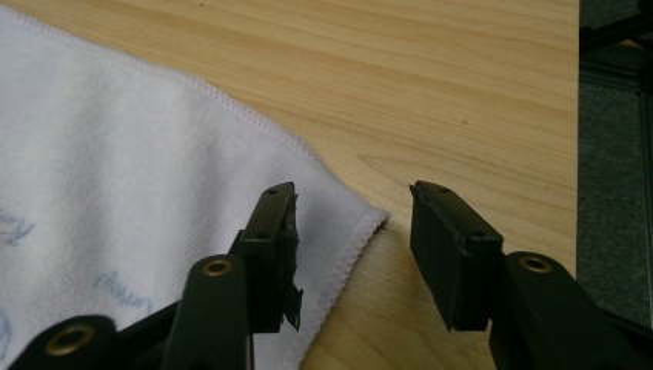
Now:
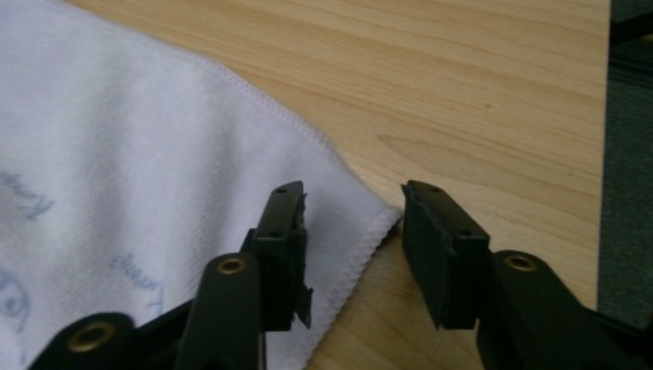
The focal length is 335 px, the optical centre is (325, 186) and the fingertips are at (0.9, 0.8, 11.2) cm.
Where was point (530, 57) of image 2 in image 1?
[504, 73]
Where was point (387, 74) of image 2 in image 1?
[365, 93]
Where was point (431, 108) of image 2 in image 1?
[410, 126]
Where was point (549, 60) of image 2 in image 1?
[522, 76]
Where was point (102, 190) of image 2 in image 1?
[83, 210]
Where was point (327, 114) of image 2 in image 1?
[308, 133]
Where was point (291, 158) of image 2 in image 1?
[276, 166]
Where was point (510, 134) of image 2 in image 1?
[487, 150]
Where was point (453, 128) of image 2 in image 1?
[431, 145]
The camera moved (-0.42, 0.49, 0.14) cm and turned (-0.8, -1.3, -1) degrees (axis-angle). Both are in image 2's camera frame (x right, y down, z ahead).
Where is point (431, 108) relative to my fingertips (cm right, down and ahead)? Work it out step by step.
Match in image 1: (410, 126)
Lens distortion: small
Corrected for the turn = (410, 126) rotated by (0.8, 1.3, 1) degrees = (419, 122)
Shift in y = 122 - 108 = 14 px
Pixels from centre = 122 - 186 = -64 px
Depth = (focal length * move down - pixels from centre * move ahead) / shift = (335 * 0.49 - (-64) * 0.14) / 14 = (164.15 - (-8.96)) / 14 = 173.11 / 14 = 12.4 cm
Right of the camera = (x - centre x) * depth / focal length = (431 - 325) * 12.4 / 335 = 3.9 cm
Down from the camera = (y - centre y) * depth / focal length = (108 - 186) * 12.4 / 335 = -2.9 cm
Offset = (right, down, depth) - fingertips = (3.9, -2.9, 12.4) - (0.9, 0.8, 11.2) = (3.0, -3.7, 1.2) cm
Would the fingertips close on that exact spot? no
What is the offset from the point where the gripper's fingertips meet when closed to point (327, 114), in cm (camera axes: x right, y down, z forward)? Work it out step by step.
Match in image 1: (308, 133)
Lens distortion: small
Corrected for the turn = (308, 133) rotated by (0.8, 1.3, 1) degrees = (317, 128)
Shift in y = 128 - 114 = 14 px
Pixels from centre = 128 - 186 = -58 px
Depth = (focal length * move down - pixels from centre * move ahead) / shift = (335 * 0.49 - (-58) * 0.14) / 14 = (164.15 - (-8.12)) / 14 = 172.27 / 14 = 12.3 cm
Right of the camera = (x - centre x) * depth / focal length = (327 - 325) * 12.3 / 335 = 0.1 cm
Down from the camera = (y - centre y) * depth / focal length = (114 - 186) * 12.3 / 335 = -2.6 cm
Offset = (right, down, depth) - fingertips = (0.1, -2.6, 12.3) - (0.9, 0.8, 11.2) = (-0.8, -3.4, 1.1) cm
Would the fingertips close on that exact spot? no
